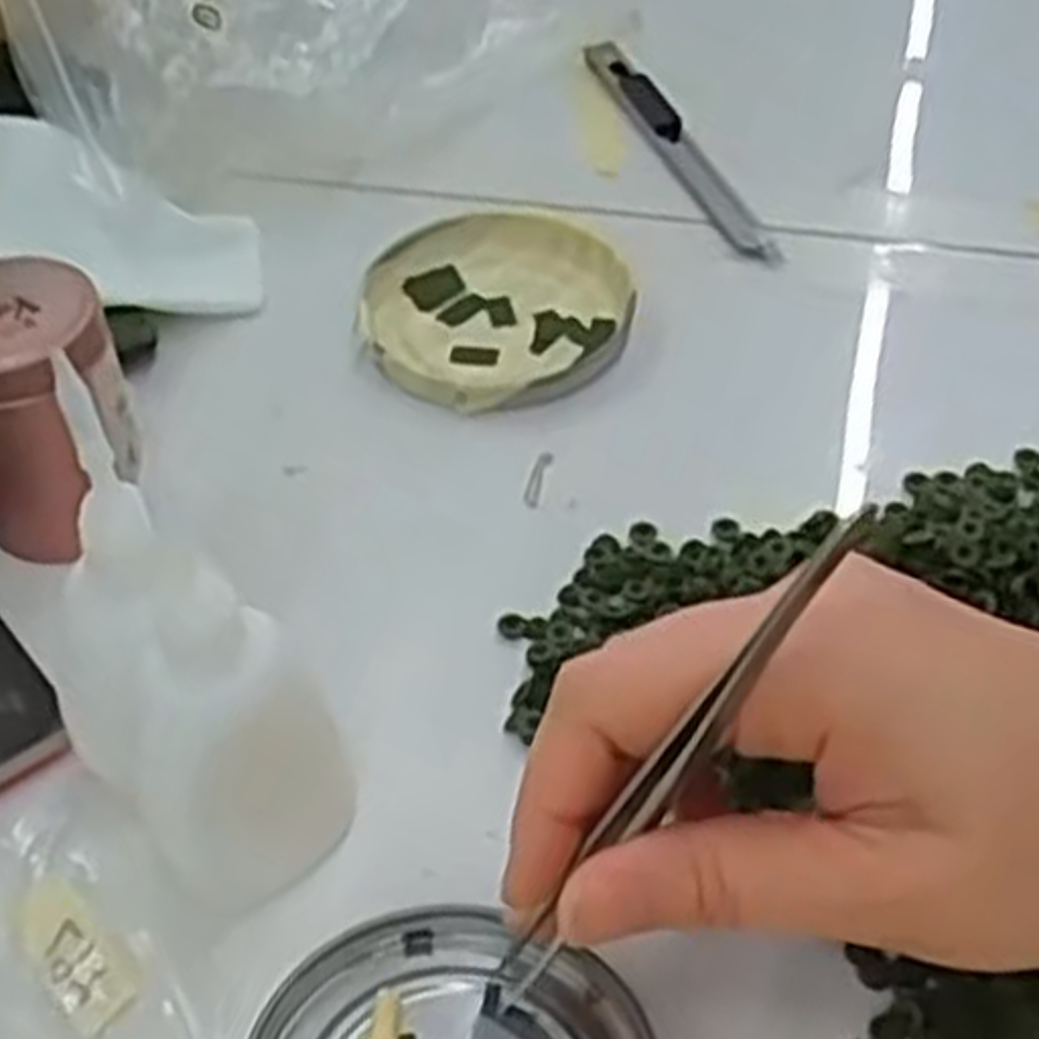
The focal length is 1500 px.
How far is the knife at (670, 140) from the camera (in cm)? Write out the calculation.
Edge pixels: (596, 43), (772, 265)
True size across the view ≈ 9.3 cm
Size in pixels = √((772 - 596)² + (265 - 43)²) = 283 px
Distance from the camera = focal length × true size / size in pixels = 1500 × 9.3 / 283 = 49.3 cm
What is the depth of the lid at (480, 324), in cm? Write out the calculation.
Edge pixels: (356, 313), (634, 311)
True size across the view ≈ 8.2 cm
Size in pixels = √((634 - 356)² + (313 - 311)²) = 278 px
Distance from the camera = focal length × true size / size in pixels = 1500 × 8.2 / 278 = 44.2 cm
